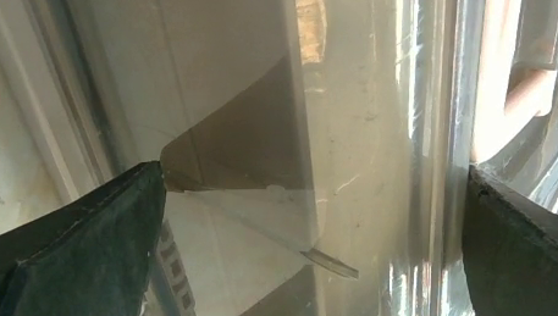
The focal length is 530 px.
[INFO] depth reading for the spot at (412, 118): 0.11 m
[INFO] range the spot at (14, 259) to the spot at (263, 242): 0.06 m
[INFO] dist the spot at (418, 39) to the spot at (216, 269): 0.09 m
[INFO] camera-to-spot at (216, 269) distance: 0.15 m
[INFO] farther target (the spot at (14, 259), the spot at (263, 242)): the spot at (263, 242)
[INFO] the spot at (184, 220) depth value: 0.16 m
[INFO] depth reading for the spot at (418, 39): 0.10 m
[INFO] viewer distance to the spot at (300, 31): 0.10 m
